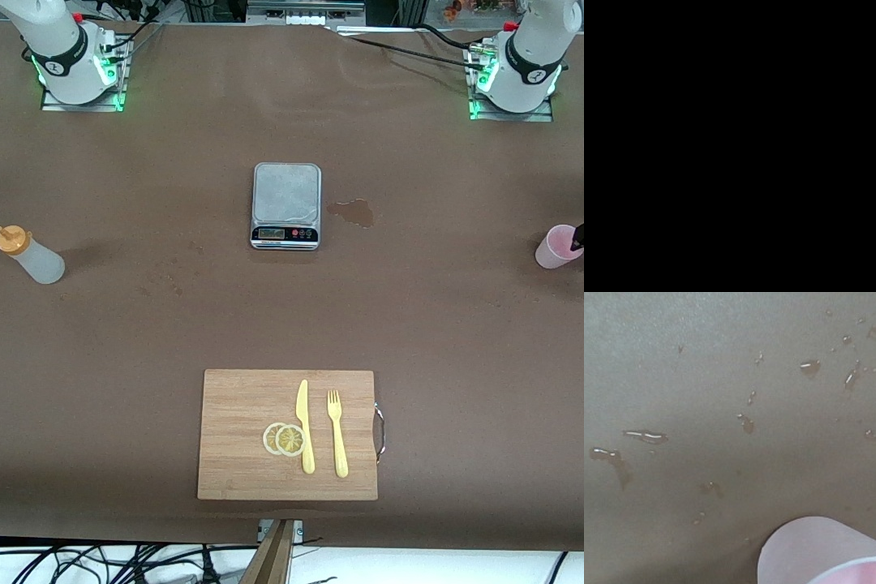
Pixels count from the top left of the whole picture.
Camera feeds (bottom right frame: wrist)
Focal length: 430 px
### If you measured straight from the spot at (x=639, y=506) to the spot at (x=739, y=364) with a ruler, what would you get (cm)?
8.4 cm

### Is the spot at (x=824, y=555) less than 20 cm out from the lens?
yes

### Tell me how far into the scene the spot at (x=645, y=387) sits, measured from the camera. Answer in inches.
8.1 in

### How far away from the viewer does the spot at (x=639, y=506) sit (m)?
0.212 m

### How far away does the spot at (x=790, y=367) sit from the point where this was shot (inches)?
8.3 in

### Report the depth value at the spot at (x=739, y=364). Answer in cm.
20.9 cm

